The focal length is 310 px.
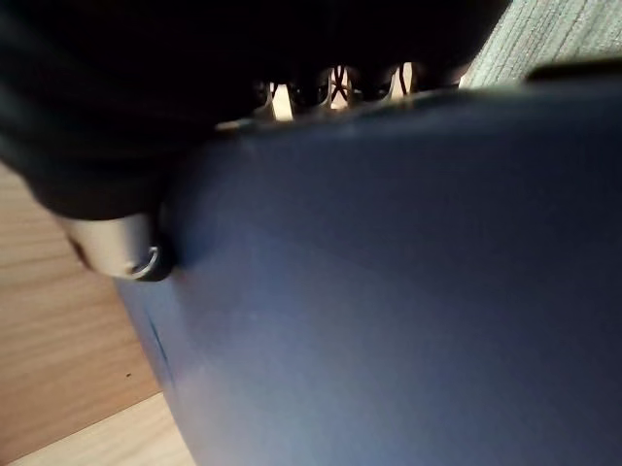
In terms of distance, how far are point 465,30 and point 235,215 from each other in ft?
0.200

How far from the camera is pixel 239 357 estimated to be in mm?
98

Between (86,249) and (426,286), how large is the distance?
0.279 ft

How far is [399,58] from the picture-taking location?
6.3 centimetres

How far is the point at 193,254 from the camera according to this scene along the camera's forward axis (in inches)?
3.69

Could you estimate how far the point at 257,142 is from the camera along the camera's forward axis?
6.1 centimetres

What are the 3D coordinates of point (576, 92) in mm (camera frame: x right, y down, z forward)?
(29, -16, 32)

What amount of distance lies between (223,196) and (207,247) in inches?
0.77

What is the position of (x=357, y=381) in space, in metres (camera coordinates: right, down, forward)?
(0.013, 0.028, 0.065)

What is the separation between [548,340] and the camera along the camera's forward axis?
40 mm

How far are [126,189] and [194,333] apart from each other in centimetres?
6.3

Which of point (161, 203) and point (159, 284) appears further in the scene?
point (159, 284)

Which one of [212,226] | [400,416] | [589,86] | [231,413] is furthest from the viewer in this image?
[231,413]

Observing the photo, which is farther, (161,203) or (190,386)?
(190,386)

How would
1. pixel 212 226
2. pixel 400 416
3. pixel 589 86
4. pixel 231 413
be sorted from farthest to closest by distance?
1. pixel 231 413
2. pixel 212 226
3. pixel 400 416
4. pixel 589 86

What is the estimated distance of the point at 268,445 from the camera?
105mm

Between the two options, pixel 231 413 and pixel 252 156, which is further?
pixel 231 413

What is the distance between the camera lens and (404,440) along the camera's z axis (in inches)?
2.43

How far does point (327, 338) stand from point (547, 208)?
4.5cm

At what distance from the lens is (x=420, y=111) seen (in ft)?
0.136

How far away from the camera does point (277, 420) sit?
9.5 centimetres

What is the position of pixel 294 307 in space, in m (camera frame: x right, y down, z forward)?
(0.000, 0.014, 0.071)

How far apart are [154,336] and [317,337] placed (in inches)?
4.65
